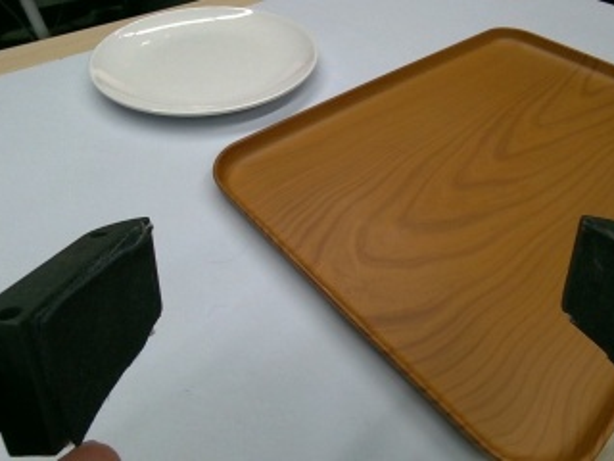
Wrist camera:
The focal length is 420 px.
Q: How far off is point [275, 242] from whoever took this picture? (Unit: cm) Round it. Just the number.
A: 24
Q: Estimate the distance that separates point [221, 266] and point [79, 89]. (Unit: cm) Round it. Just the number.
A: 24
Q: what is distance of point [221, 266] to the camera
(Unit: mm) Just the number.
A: 241
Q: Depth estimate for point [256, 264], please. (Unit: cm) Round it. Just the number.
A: 24
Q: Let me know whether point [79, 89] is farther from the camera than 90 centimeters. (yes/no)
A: No
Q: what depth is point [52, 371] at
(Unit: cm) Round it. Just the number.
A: 6
